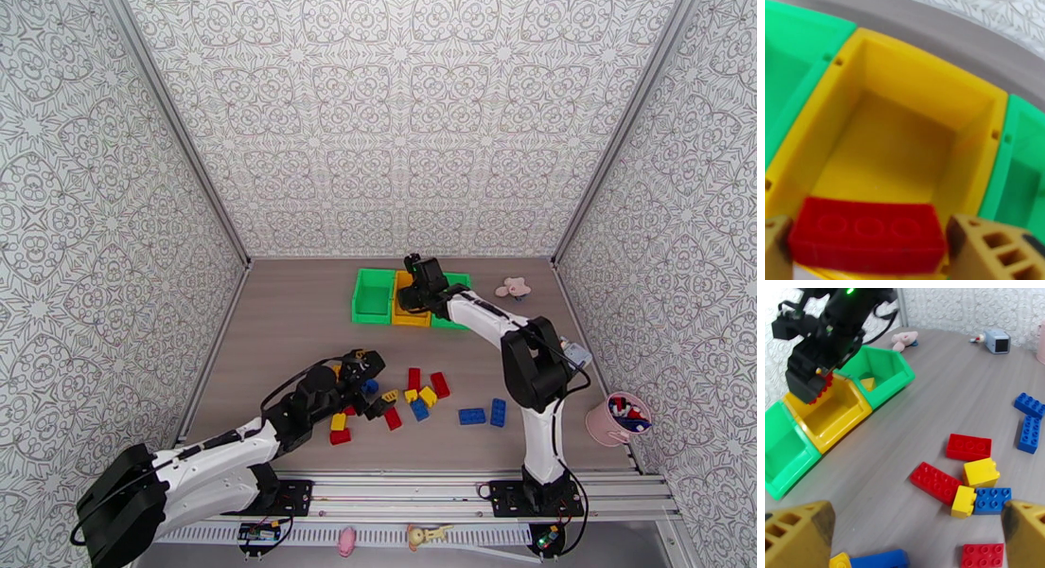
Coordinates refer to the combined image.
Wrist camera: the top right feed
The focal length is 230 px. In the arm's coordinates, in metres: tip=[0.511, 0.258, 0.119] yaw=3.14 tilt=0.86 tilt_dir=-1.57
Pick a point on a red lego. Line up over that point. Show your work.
Red lego: at (867, 235)
Spot straight below the gripper: (878, 229)
Gap right in the picture ≈ -0.004 m
Gap up in the picture ≈ 0.000 m
Picture right, in the arm's axes = (cos(yaw), sin(yaw)) = (cos(3.14), sin(3.14)) = (-1.000, 0.002)
Picture up, in the arm's axes = (-sin(yaw), cos(yaw)) = (-0.002, -1.000)
Move = gap right × picture right + gap up × picture up = -0.004 × (-1.000, 0.002) + 0.000 × (-0.002, -1.000) = (0.004, 0.000) m
New position = tip + move = (0.511, 0.258) + (0.004, 0.000) = (0.515, 0.258) m
Distance to move = √(0.004² + 0.000²) = 0.004 m
Lined up before moving (within 0.02 m)? 0.004 < 0.02, so yes
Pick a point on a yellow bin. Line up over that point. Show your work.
Yellow bin: at (898, 127)
Spot straight below the gripper: (878, 229)
Gap right in the picture ≈ 0.021 m
Gap up in the picture ≈ 0.080 m
Picture right, in the arm's axes = (cos(yaw), sin(yaw)) = (cos(3.14), sin(3.14)) = (-1.000, 0.002)
Picture up, in the arm's axes = (-sin(yaw), cos(yaw)) = (-0.002, -1.000)
Move = gap right × picture right + gap up × picture up = 0.021 × (-1.000, 0.002) + 0.080 × (-0.002, -1.000) = (-0.021, -0.080) m
New position = tip + move = (0.511, 0.258) + (-0.021, -0.080) = (0.490, 0.178) m
Distance to move = √((-0.021)² + (-0.080)²) = 0.083 m
Lined up before moving (within 0.02 m)? 0.083 ≥ 0.02, so no
